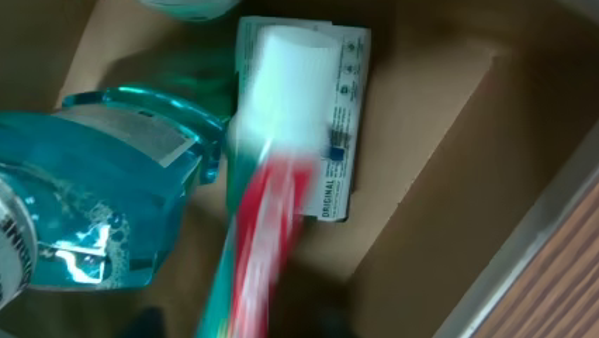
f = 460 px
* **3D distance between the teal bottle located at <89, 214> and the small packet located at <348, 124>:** 126 millimeters.
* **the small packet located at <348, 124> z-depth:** 201 millimeters.
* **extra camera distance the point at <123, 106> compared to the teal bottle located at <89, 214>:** 68 millimeters.
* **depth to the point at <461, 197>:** 186 millimeters.
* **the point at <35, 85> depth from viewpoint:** 196 millimeters.
